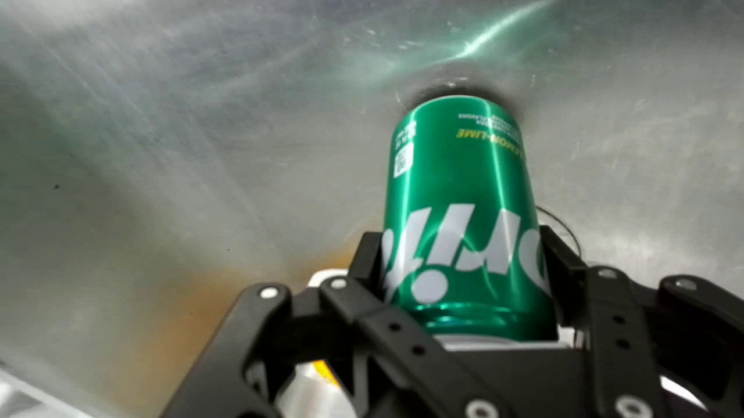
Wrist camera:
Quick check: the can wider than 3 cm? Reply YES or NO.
YES
